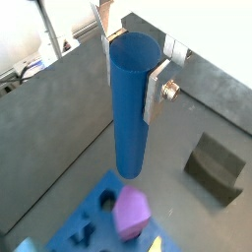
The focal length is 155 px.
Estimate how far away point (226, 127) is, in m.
0.514
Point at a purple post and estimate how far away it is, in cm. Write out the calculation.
Pixel: (131, 214)
Edge pixels: (114, 206), (146, 223)
Apparent span = sqrt((146 - 114)^2 + (223 - 206)^2) = 36 px
Actual span: about 5.5 cm
Distance from the camera = focal length * actual span / apparent span = 155 * 5.5 / 36 = 23.7 cm
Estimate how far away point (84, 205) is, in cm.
34.9
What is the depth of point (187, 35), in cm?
7.4
